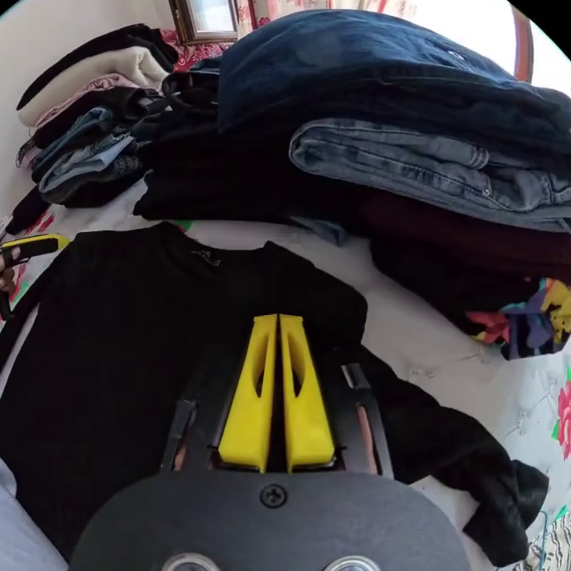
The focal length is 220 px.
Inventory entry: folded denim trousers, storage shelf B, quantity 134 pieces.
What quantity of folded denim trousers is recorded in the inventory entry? The recorded quantity is 134 pieces.
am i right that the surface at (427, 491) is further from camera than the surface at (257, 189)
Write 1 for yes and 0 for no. 0
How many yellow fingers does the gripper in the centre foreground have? The gripper in the centre foreground has two yellow fingers.
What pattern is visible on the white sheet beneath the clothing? The white sheet has a floral pattern with red or pink flowers and green leaves.
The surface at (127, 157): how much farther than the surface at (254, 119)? Something like 23.3 centimetres.
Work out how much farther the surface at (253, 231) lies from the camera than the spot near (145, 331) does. The gap is 11.1 centimetres.
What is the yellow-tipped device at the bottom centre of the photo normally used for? It is normally used for gripping and picking up objects.
